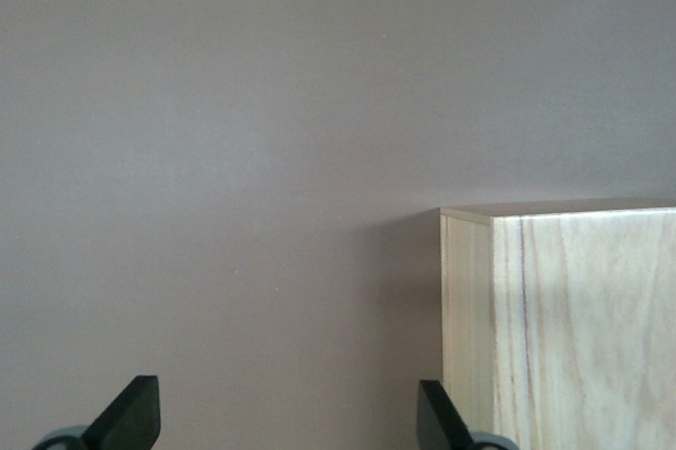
required lateral move for the block @ (558,302) = Right
axial distance tip to the block @ (558,302) = 28.2 cm
